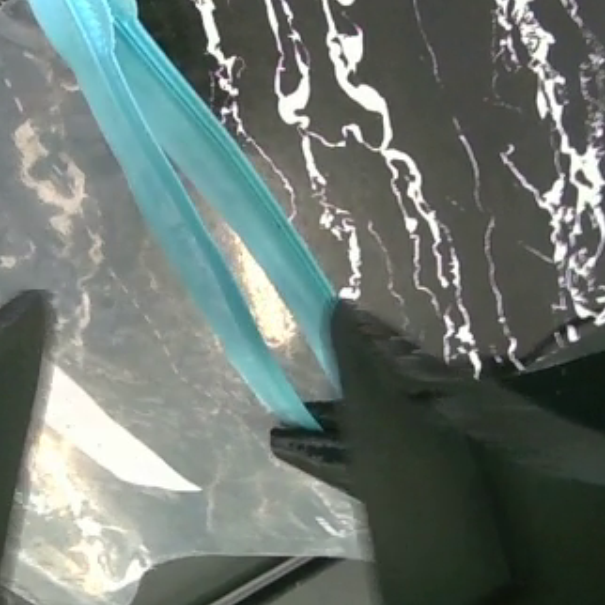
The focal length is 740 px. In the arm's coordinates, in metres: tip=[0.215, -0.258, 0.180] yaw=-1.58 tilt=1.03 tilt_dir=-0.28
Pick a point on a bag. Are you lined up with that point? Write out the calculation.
Bag: pixel (21, 147)
Where the gripper would land if lowered straight down: (19, 309)
Gap right in the picture ≈ -0.003 m
Gap up in the picture ≈ 0.068 m
Picture right, in the arm's axes = (cos(yaw), sin(yaw)) = (cos(-1.58), sin(-1.58)) = (-0.009, -1.000)
Picture up, in the arm's axes = (-sin(yaw), cos(yaw)) = (1.000, -0.009)
Move = gap right * picture right + gap up * picture up = -0.003 * (-0.009, -1.000) + 0.068 * (1.000, -0.009) = (0.068, 0.002) m
New position = tip + move = (0.215, -0.258) + (0.068, 0.002) = (0.283, -0.256) m
Distance to move = sqrt(0.068^2 + 0.002^2) = 0.068 m
Lined up (within 0.02 m)? 0.068 >= 0.02, so no
